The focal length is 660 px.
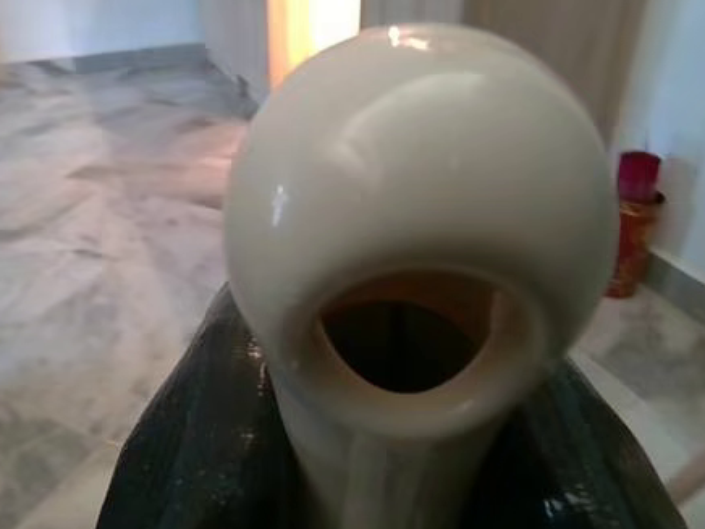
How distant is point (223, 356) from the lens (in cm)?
6.8

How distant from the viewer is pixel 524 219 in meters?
0.058

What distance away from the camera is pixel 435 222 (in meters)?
0.058

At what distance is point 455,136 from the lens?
4.9 cm

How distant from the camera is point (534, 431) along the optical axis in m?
0.061

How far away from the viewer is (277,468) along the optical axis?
59mm

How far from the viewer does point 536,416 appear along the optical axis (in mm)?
62

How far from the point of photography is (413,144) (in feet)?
0.161

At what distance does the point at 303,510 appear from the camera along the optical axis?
0.220ft
